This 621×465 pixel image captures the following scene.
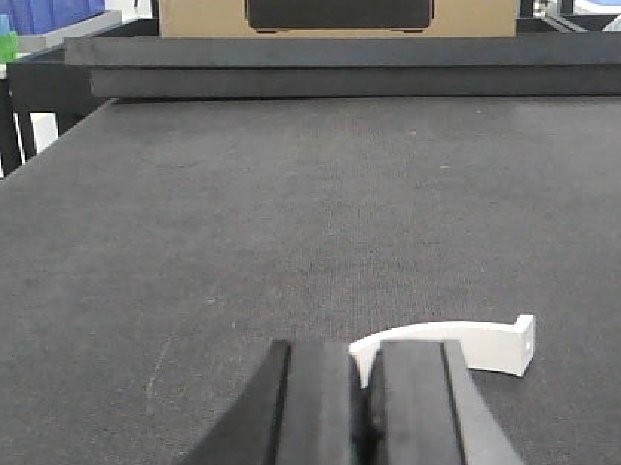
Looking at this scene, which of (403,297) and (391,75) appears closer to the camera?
(403,297)

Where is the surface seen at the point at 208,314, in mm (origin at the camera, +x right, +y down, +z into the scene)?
(-61, 49, 455)

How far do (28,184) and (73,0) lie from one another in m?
1.090

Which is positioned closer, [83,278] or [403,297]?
[403,297]

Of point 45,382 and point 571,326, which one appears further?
point 571,326

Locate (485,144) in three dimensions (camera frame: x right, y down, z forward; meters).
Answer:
(0.180, -0.090, 0.743)

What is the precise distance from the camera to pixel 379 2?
0.911m

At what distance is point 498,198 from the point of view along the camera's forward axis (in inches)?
24.13

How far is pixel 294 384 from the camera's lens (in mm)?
96

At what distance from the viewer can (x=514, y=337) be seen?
0.378 m

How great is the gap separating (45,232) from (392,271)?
273mm

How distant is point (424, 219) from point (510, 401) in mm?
231

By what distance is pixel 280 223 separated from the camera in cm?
57.8

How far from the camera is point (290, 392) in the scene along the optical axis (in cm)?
9.4

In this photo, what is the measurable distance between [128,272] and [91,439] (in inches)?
6.77

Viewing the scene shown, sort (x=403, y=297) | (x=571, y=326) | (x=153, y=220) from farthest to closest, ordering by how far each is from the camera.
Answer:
(x=153, y=220) → (x=403, y=297) → (x=571, y=326)

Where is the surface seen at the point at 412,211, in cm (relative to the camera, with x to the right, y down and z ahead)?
(8.3, -1.7, 59.1)

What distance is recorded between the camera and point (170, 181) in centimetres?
67.5

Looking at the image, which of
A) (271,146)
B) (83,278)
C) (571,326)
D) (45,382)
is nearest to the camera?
(45,382)

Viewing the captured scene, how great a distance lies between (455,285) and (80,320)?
0.765 feet

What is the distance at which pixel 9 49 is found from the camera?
53.94 inches

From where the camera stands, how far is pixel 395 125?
0.818 metres

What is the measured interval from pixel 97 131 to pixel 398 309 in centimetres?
51.6
